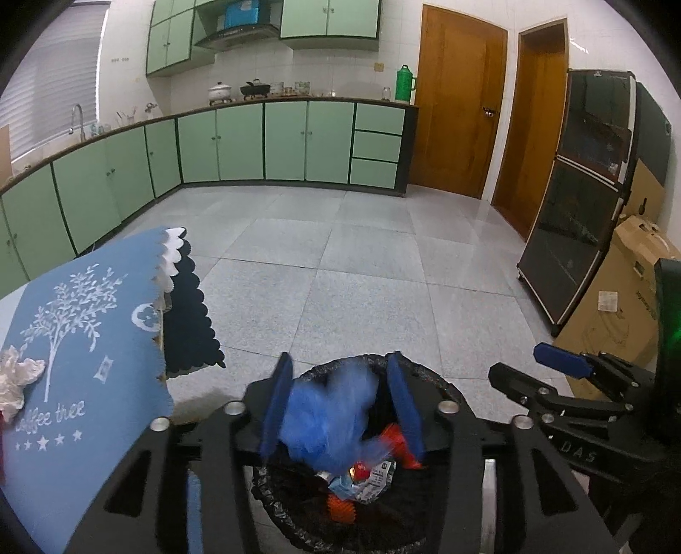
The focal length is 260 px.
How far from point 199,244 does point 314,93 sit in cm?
174.7

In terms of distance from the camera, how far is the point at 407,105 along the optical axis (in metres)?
1.493

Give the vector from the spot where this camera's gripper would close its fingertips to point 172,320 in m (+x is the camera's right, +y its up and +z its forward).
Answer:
(-0.344, -0.027, 0.321)

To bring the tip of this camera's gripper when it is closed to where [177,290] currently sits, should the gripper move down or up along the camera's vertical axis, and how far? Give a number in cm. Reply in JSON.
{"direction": "up", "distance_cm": 3.5}

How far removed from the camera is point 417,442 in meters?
0.067

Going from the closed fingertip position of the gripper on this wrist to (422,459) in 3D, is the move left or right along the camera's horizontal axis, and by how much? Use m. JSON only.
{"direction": "right", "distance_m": 0.024}

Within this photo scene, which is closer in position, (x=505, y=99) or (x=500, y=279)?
(x=500, y=279)

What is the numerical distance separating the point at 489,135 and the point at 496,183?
491 millimetres

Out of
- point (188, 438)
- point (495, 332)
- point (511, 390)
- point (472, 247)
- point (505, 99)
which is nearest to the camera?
point (188, 438)

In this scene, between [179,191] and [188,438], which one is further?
[179,191]

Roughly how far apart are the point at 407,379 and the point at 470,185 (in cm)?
276.3

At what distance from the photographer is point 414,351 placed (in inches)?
31.78

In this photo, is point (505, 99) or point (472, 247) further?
point (505, 99)

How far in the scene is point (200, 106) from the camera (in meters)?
1.957

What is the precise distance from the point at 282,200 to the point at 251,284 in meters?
0.967

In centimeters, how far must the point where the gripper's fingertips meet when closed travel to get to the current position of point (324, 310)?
80.9

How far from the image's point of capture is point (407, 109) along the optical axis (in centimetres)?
151.1

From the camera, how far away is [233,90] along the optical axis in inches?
73.32

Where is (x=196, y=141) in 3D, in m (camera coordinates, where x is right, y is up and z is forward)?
(-1.289, 1.327, 1.784)

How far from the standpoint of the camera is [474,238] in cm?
150.5

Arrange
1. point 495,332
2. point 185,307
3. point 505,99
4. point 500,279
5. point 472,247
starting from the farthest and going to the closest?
point 505,99
point 472,247
point 500,279
point 495,332
point 185,307

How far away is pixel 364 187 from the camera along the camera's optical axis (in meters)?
1.956

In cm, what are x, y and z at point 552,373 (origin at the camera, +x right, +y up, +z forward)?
(80.7, -31.5, 71.3)

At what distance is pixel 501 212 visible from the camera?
205.0cm

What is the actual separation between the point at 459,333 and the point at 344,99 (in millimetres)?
1715

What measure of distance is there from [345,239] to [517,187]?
6.387 feet

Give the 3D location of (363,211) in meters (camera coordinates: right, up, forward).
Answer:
(0.147, 0.521, 1.663)
